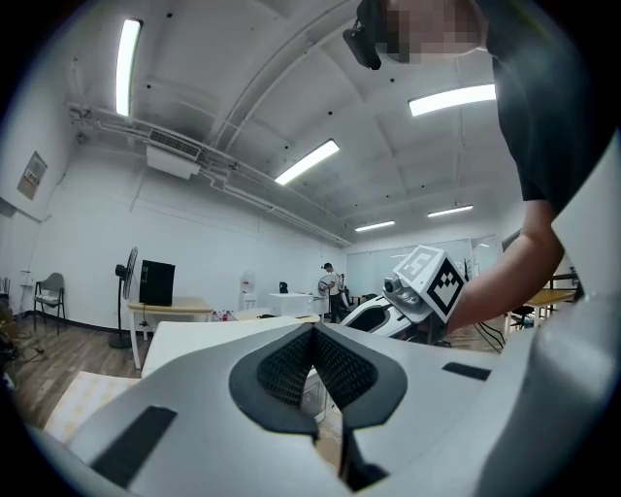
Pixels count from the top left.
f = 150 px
### Out of the surface at <298, 294> and the surface at <285, 158>, which one is the farther away? Answer in a sentence.
My answer is the surface at <285, 158>.

### How far does the camera sit from the surface at <246, 120>? Answer in m. Tell me briefly.
1.79 m from the camera.

### So how much further back is the surface at <391, 171> than the surface at <182, 178>, then? Answer in m. Tell me briefly.
Something like 0.79 m.

### Ranking the surface at <260, 297> and the surface at <344, 140> by distance from the camera, which comes out farther? Answer in a sentence.
The surface at <260, 297> is further.

